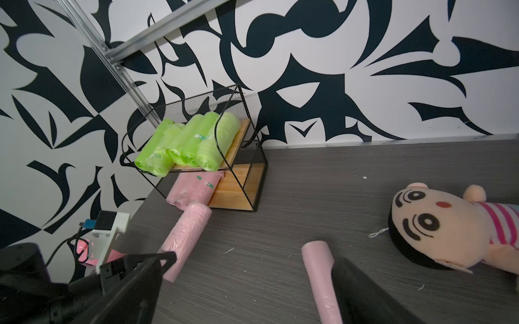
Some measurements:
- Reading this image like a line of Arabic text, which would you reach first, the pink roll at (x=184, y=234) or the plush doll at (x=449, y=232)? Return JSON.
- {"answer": "the plush doll"}
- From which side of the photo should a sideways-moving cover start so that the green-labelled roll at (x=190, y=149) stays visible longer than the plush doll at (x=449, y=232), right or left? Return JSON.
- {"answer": "right"}
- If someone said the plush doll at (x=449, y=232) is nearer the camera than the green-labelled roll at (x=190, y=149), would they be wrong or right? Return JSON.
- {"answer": "right"}
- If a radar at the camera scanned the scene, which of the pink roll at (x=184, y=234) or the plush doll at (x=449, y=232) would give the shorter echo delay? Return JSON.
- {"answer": "the plush doll"}
